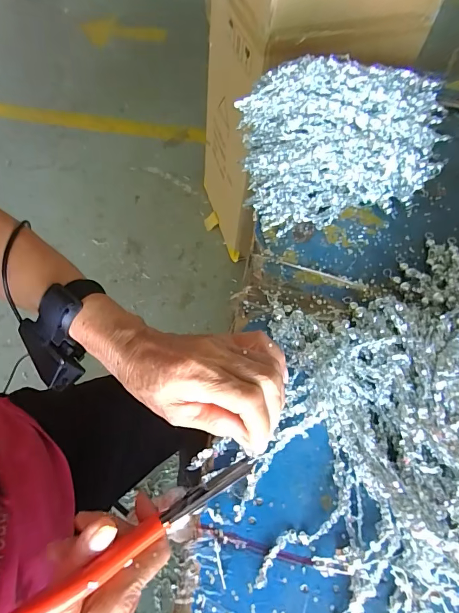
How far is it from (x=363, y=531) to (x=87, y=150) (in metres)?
1.65

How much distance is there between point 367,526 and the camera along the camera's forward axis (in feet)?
0.94

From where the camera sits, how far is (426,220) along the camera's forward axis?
1.438 ft

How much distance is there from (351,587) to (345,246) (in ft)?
0.98

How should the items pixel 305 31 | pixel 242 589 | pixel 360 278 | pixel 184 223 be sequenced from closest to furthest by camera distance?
1. pixel 242 589
2. pixel 360 278
3. pixel 305 31
4. pixel 184 223

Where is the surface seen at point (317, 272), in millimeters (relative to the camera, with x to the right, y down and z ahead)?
(90, -35, 390)

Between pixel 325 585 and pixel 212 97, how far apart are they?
3.378ft

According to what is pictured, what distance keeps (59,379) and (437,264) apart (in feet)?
1.24

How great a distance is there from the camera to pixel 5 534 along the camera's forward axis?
0.29 meters

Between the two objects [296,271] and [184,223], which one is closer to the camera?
[296,271]

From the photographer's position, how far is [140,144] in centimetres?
149.7

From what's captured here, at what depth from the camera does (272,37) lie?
659 millimetres

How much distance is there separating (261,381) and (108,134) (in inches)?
67.19

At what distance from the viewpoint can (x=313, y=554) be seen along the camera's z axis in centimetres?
27.6

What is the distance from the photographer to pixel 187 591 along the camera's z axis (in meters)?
0.26

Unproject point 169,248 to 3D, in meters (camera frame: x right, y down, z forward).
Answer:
(-0.205, -0.199, 1.249)

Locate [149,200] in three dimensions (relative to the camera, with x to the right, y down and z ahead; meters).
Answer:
(-0.294, -0.390, 1.337)

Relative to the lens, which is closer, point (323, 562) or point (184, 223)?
point (323, 562)

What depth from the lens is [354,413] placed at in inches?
12.42

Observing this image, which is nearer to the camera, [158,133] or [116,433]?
[116,433]

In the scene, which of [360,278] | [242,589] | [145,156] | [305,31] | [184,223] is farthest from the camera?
[145,156]

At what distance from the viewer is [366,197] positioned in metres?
0.41

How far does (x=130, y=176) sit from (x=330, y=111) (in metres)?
1.19
